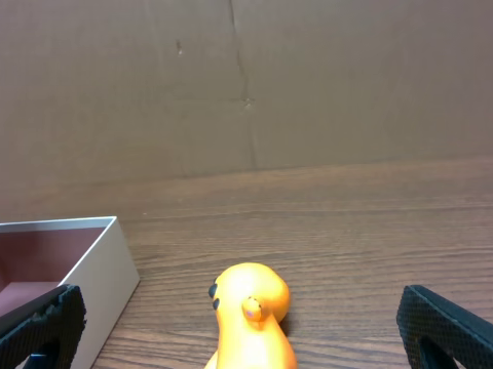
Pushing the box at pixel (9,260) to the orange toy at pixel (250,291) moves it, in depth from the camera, closer
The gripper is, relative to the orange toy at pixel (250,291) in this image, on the left.
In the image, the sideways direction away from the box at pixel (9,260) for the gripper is right.
